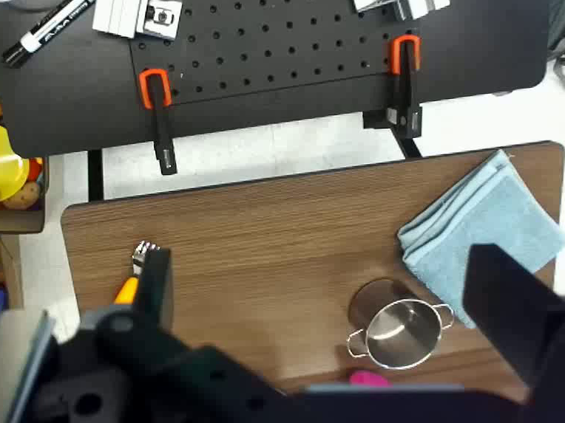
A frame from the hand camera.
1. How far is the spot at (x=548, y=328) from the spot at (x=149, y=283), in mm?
93 millimeters
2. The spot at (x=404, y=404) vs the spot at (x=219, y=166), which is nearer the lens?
the spot at (x=404, y=404)
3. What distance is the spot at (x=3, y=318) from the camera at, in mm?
106 millimeters
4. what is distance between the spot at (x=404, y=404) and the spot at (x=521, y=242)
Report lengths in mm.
734 millimeters
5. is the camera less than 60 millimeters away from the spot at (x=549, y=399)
no
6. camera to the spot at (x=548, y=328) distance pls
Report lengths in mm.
130 millimeters
